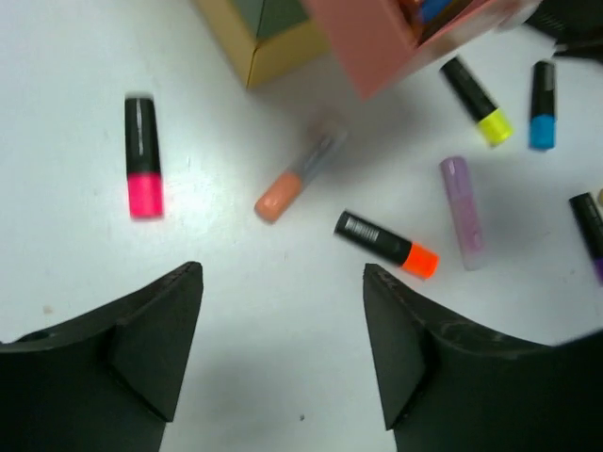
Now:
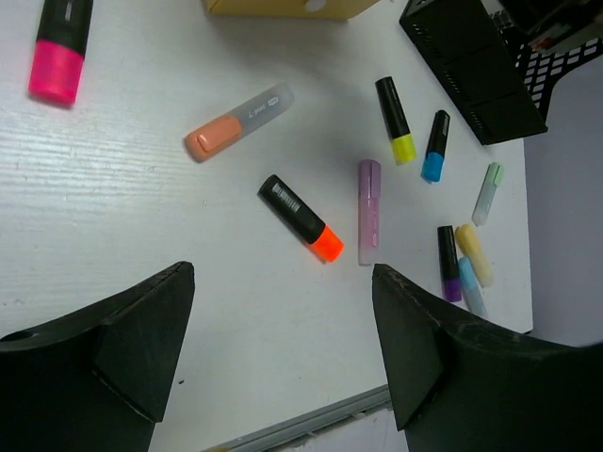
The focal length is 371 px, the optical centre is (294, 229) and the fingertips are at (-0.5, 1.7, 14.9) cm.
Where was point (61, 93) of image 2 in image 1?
[152, 210]
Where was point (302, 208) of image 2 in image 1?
[382, 234]
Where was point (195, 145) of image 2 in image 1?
[264, 210]
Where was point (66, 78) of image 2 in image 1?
[153, 196]
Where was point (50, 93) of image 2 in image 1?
[145, 214]
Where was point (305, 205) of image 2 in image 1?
[384, 231]
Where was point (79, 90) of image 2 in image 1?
[164, 201]
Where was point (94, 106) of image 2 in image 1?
[178, 209]
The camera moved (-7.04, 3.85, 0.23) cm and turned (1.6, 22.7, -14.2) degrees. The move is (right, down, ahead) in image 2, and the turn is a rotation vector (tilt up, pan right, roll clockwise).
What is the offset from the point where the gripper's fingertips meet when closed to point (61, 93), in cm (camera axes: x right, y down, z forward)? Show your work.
In image 1: (152, 210)
Lens distortion: small
Without the rotation = (152, 210) rotated by (-1.6, -22.7, 14.2) degrees = (-45, 151)
Shift in x = -45 - 61 = -106 px
Pixels from centre = -45 - 294 = -339 px
Depth = (focal length * move right - pixels from centre * move ahead) / shift = (371 * (-7.04) - (-339) * 0.23) / (-106) = (-2611.84 - (-77.97)) / (-106) = -2533.87 / (-106) = 23.9 cm
Right of the camera: about -15.2 cm
Down from the camera: about -8.9 cm
Offset = (right, down, depth) - fingertips = (-15.2, -8.9, 23.9) - (-0.5, 1.7, 14.9) = (-14.7, -10.6, 9.0) cm
Would the fingertips close on that exact spot? no
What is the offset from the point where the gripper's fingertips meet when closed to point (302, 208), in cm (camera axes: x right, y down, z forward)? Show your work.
In image 1: (382, 234)
Lens distortion: small
Without the rotation = (382, 234) rotated by (-1.6, -22.7, 14.2) degrees = (229, 247)
Shift in x = 229 - 302 = -73 px
Pixels from centre = 229 - 294 = -65 px
Depth = (focal length * move right - pixels from centre * move ahead) / shift = (371 * (-7.04) - (-65) * 0.23) / (-73) = (-2611.84 - (-14.95)) / (-73) = -2596.89 / (-73) = 35.6 cm
Right of the camera = (x - centre x) * depth / focal length = (302 - 294) * 35.6 / 371 = 0.8 cm
Down from the camera = (y - centre y) * depth / focal length = (208 - 229) * 35.6 / 371 = -2.0 cm
Offset = (right, down, depth) - fingertips = (0.8, -2.0, 35.6) - (-0.5, 1.7, 14.9) = (1.3, -3.7, 20.7) cm
Would the fingertips close on that exact spot? no
